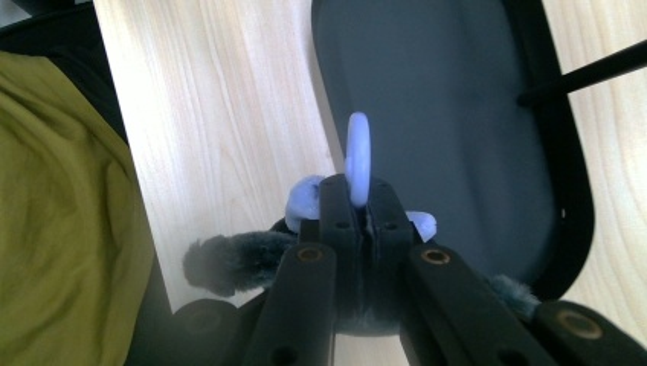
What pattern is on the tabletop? Light wood grain
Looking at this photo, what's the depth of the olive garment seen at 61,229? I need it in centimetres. 30.1
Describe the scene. A black gripper is over a light wooden surface, holding something with a lilac loop and dark fuzzy parts. A dark tray with rounded corners lies beyond it. Yellow-green fabric is visible on the left.
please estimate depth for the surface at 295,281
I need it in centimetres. 6.3
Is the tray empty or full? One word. Empty
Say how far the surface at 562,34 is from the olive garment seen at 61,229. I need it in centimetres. 45.0
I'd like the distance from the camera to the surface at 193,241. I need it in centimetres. 26.2
